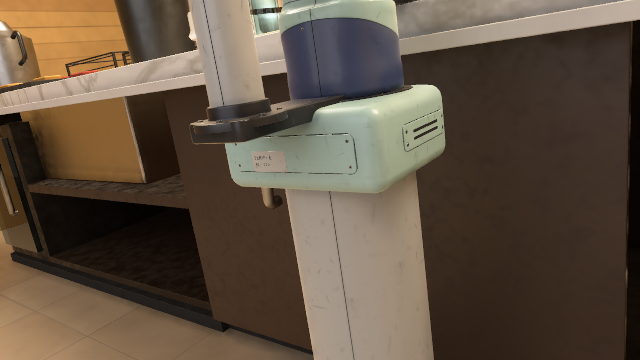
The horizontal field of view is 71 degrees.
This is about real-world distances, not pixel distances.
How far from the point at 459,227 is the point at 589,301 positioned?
9.69 inches

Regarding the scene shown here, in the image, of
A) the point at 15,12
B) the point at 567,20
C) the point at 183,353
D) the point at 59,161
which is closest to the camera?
the point at 567,20

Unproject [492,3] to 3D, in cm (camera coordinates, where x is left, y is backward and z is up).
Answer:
(-25.2, -66.1, 25.8)

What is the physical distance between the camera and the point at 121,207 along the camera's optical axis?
2.643 m

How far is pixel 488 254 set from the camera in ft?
2.820

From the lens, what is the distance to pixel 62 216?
7.813 ft

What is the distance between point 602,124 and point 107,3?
167.49 inches

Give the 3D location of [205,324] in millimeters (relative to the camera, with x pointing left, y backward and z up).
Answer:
(407, -1609, -513)

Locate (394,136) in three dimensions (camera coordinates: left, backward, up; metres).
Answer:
(-0.074, -0.451, 0.043)

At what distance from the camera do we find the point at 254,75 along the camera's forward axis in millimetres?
410

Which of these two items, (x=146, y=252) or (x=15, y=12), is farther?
(x=15, y=12)

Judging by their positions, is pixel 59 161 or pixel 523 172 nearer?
pixel 523 172

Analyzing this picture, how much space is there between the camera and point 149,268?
198.4 cm

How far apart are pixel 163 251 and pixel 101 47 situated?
2.582 m

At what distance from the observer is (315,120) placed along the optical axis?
459 mm

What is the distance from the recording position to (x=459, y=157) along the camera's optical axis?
83.9 centimetres

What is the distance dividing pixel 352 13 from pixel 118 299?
183.8cm

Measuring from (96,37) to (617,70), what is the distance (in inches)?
163.07

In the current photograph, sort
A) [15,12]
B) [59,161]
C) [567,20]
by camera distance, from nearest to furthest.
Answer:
1. [567,20]
2. [59,161]
3. [15,12]

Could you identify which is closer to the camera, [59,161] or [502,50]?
[502,50]

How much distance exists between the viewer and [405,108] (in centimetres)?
47.1

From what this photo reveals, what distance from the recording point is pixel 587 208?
737 mm

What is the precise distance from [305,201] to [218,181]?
2.565 feet
